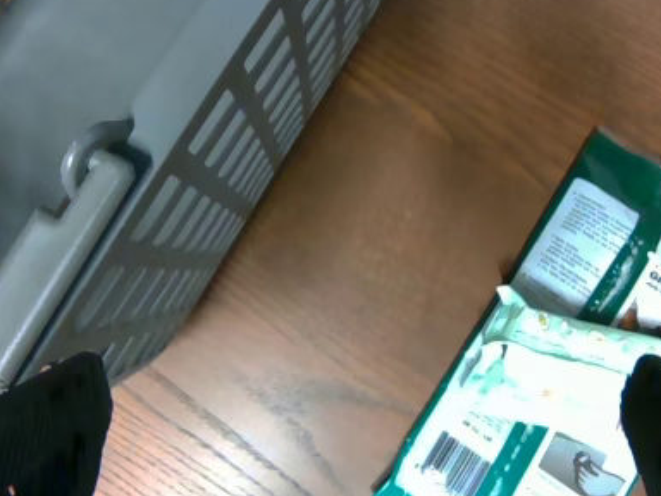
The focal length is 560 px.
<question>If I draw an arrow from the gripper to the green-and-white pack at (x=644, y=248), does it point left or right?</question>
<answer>right</answer>
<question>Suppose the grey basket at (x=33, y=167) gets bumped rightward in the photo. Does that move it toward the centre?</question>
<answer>yes</answer>
